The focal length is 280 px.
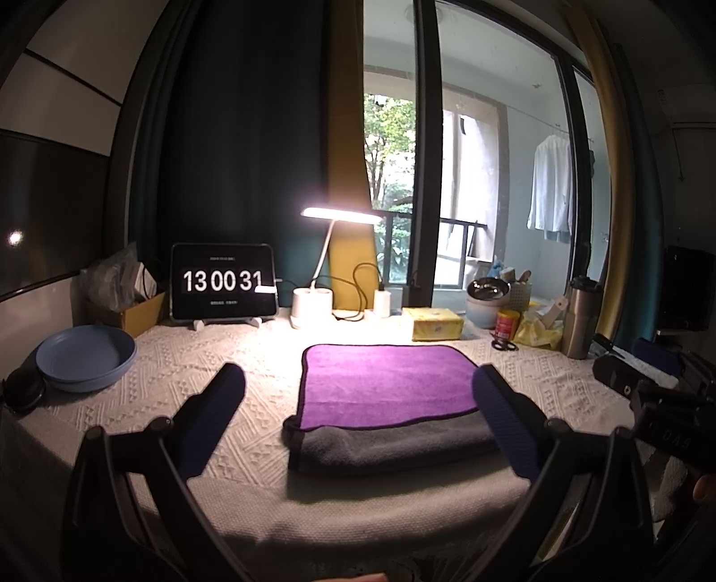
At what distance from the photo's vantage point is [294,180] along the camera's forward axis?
0.594m

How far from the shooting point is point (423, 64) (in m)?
0.683

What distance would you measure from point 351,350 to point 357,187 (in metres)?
0.357

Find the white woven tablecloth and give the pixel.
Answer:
(223, 358)

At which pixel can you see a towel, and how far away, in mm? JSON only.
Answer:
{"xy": [384, 381], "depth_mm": 389}

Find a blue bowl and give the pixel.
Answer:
(87, 358)

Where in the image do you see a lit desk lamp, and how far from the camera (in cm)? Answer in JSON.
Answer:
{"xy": [313, 305], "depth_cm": 61.7}

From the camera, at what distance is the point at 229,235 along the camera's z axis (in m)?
0.608

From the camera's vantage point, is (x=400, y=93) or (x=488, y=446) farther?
(x=400, y=93)

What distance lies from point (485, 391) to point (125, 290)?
554mm

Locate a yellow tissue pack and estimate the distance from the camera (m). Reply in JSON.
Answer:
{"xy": [436, 323], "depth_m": 0.558}

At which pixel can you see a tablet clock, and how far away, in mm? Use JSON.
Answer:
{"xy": [223, 281], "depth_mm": 562}

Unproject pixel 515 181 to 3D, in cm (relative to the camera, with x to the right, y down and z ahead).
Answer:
(153.9, -103.9, 216.9)

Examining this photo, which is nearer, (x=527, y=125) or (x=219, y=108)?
(x=219, y=108)

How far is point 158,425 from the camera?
61 mm

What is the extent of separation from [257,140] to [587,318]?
84.3 cm

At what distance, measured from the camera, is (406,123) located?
2.260 metres

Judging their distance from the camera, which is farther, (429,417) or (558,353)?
(558,353)

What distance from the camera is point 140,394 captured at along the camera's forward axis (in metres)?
0.258

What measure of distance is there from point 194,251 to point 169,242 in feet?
0.365

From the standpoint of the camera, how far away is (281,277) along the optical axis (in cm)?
66.2

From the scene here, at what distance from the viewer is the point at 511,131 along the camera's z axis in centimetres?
206.1

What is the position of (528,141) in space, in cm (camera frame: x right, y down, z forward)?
(173.5, -148.4, 205.3)
